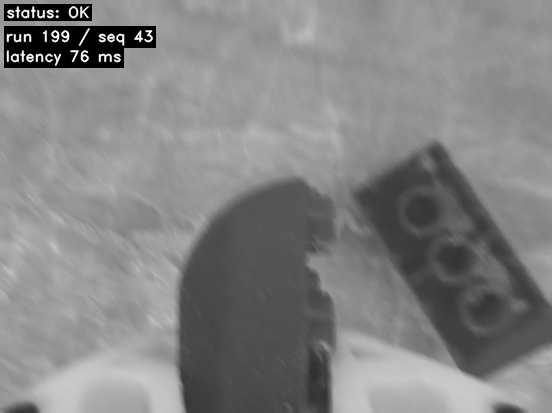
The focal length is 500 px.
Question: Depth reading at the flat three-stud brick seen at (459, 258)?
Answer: From the lens, the flat three-stud brick seen at (459, 258) is about 6 inches away.

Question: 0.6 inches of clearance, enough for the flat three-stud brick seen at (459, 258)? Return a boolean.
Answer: false

